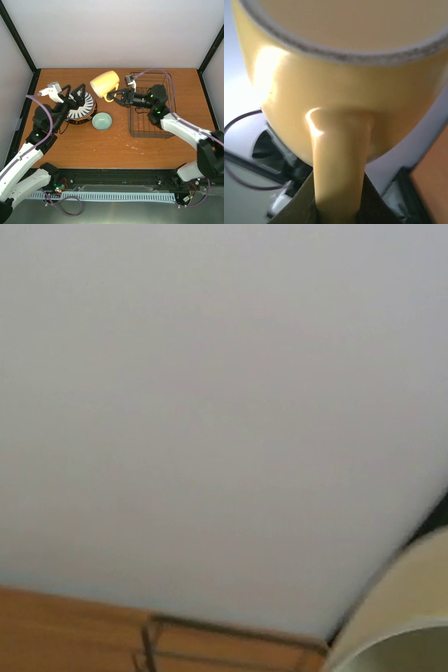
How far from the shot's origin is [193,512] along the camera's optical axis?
71.5 centimetres

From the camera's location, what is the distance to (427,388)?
0.771m

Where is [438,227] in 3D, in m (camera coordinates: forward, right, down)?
(0.645, 0.231, -0.238)

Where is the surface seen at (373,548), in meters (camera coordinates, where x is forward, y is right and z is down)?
(0.909, 0.226, 0.152)

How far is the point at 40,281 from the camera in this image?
503mm

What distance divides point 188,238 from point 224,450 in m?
0.245

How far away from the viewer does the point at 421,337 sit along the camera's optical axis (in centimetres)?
71.9

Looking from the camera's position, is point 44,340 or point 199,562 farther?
point 199,562

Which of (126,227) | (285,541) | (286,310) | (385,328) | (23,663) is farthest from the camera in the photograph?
(285,541)

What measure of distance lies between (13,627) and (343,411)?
0.444 m

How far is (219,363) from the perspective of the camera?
621 millimetres

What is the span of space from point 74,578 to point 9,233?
0.389m

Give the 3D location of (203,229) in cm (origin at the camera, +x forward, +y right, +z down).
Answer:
(53.9, -1.8, -19.8)

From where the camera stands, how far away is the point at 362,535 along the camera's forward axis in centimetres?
87.9

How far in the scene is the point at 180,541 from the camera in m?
0.731

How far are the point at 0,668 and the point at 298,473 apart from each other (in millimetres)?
403

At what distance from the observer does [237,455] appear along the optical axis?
2.288 ft

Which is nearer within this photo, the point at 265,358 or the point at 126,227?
the point at 126,227

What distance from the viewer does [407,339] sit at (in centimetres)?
71.1

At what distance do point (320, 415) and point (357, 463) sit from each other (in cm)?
11.0

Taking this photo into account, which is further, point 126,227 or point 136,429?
point 136,429

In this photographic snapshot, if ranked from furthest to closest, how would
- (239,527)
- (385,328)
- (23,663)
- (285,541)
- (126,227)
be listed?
1. (285,541)
2. (239,527)
3. (385,328)
4. (23,663)
5. (126,227)

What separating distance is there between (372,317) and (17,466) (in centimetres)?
41.3
